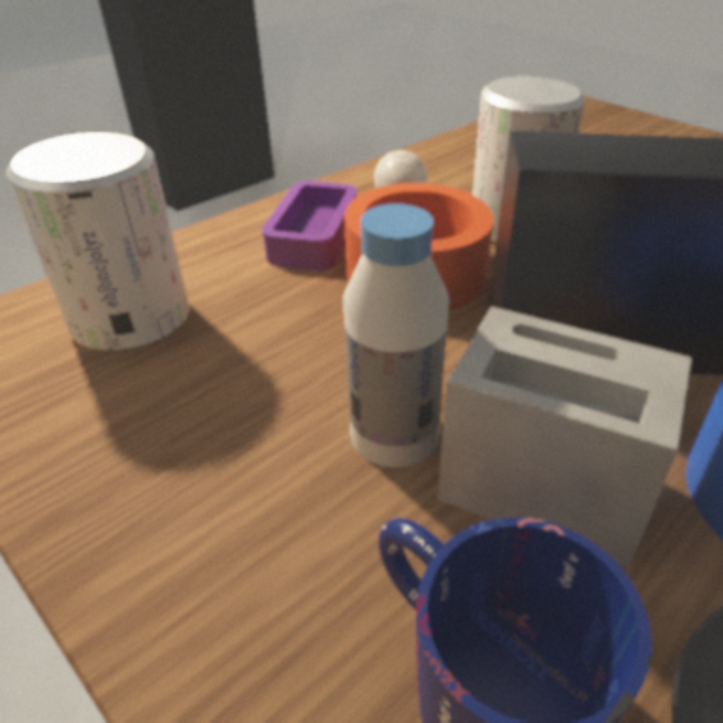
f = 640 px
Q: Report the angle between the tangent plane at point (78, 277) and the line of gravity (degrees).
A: roughly 0°
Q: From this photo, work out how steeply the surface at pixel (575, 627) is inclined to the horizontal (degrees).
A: roughly 87°
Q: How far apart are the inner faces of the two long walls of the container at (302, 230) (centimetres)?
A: roughly 3.8 centimeters
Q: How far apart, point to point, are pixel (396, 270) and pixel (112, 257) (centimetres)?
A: roughly 18.1 centimeters
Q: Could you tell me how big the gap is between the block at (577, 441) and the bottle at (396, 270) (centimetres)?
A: roughly 1.4 centimeters
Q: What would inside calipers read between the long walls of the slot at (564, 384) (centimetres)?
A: roughly 2.1 centimeters
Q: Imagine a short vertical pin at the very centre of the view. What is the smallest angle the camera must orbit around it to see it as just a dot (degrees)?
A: roughly 51°
